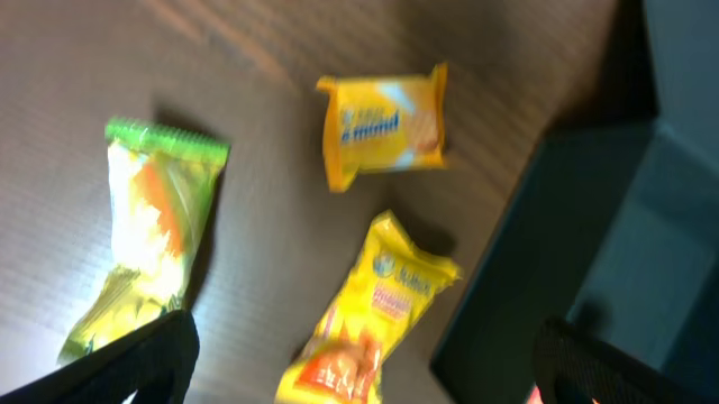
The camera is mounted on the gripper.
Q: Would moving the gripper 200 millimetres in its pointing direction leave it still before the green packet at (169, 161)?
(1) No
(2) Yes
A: 1
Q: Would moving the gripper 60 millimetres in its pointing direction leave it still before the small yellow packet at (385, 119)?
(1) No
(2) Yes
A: 2
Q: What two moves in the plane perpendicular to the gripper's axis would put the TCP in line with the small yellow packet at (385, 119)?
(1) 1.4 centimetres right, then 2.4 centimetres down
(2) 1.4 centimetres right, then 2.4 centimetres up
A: 2
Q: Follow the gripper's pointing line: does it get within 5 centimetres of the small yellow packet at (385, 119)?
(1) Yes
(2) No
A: 1
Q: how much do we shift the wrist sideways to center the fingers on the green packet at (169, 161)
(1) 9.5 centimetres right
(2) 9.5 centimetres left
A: 2
